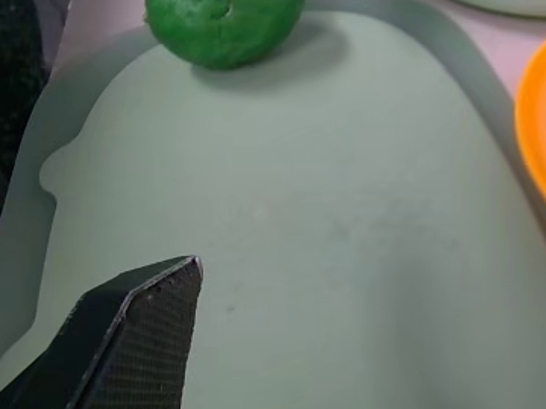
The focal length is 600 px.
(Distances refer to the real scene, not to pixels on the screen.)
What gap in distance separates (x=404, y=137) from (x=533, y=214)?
0.210ft

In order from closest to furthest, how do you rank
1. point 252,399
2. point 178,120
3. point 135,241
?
1. point 252,399
2. point 135,241
3. point 178,120

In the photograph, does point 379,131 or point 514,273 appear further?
point 379,131

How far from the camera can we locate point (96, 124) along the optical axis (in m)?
0.283

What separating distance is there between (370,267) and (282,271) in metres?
0.031

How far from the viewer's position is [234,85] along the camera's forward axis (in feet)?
0.938

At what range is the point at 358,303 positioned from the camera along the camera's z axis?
193 mm

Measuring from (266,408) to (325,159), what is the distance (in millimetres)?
106

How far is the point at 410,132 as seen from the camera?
244 mm

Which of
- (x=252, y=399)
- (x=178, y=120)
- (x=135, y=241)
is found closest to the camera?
(x=252, y=399)

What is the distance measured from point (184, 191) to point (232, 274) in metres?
0.049

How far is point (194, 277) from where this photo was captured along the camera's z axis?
100 millimetres

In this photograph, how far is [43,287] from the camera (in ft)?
0.737

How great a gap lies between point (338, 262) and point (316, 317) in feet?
0.075

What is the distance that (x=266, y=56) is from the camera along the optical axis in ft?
0.975

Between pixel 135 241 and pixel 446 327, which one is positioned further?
pixel 135 241

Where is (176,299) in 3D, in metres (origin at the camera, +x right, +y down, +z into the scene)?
(-0.014, 0.014, 0.090)

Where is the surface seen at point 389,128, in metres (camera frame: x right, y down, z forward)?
(0.049, -0.032, 0.249)

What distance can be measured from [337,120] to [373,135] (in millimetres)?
19

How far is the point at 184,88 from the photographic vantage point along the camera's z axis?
29.0cm

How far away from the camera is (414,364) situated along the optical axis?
0.573ft

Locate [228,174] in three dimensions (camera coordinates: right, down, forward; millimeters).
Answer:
(-17, -12, 247)

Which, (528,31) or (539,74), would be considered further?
(528,31)
